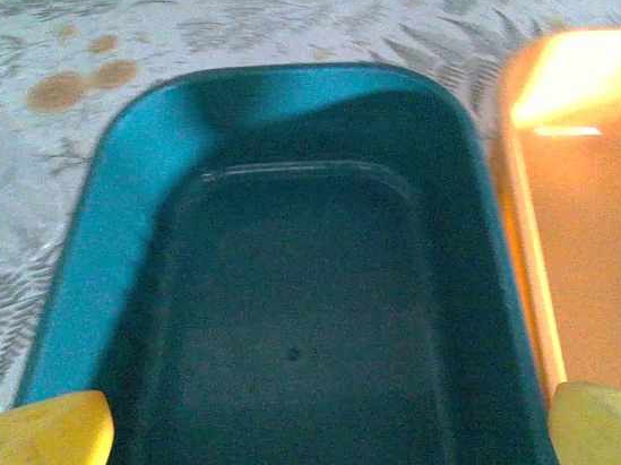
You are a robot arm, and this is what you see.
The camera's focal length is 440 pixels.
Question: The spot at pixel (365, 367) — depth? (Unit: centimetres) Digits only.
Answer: 19.9

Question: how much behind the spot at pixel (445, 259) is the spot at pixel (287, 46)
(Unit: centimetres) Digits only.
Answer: 11.9

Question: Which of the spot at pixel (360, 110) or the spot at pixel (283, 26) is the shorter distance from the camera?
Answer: spot at pixel (360, 110)

